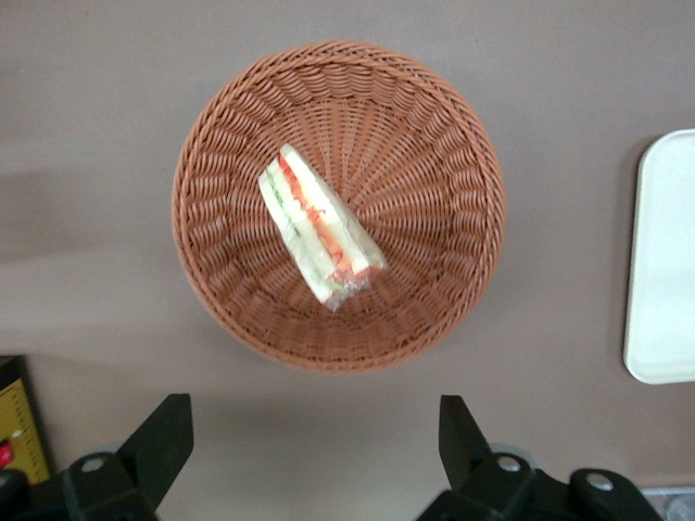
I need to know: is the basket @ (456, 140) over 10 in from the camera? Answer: yes
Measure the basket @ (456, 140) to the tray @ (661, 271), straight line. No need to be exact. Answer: 11 in
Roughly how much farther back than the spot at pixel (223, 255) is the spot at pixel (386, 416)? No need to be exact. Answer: 3 in
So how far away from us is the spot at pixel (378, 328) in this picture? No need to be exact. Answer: 17 in
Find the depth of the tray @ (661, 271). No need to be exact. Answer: 17 in
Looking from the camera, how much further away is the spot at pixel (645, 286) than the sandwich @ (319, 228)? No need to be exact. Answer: 5 in
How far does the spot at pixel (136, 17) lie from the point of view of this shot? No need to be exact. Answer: 15 in
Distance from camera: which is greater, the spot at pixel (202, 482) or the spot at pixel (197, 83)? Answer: the spot at pixel (202, 482)
